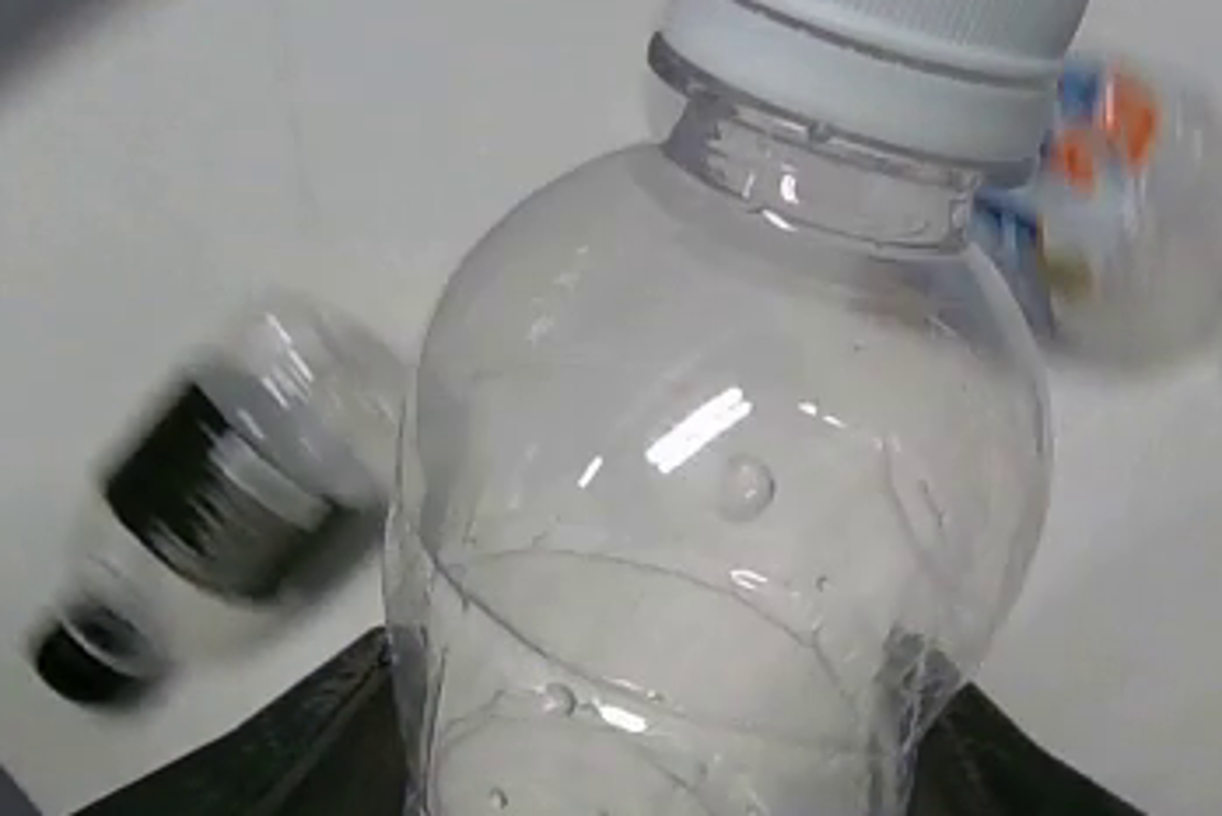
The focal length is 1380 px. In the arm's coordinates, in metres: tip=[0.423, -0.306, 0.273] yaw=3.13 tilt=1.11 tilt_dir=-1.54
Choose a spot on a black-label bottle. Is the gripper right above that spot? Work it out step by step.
Black-label bottle: at (197, 516)
Spot straight below the gripper: (652, 661)
Gap right in the picture ≈ -0.148 m
Gap up in the picture ≈ 0.062 m
Picture right, in the arm's axes = (cos(yaw), sin(yaw)) = (cos(3.13), sin(3.13)) = (-1.000, 0.012)
Picture up, in the arm's axes = (-sin(yaw), cos(yaw)) = (-0.012, -1.000)
Move = gap right × picture right + gap up × picture up = -0.148 × (-1.000, 0.012) + 0.062 × (-0.012, -1.000) = (0.147, -0.064) m
Goal = tip + move = (0.423, -0.306) + (0.147, -0.064) = (0.570, -0.370) m
Distance to move = √(0.147² + (-0.064)²) = 0.160 m
Lined up (within 0.02 m)? 0.160 ≥ 0.02, so no
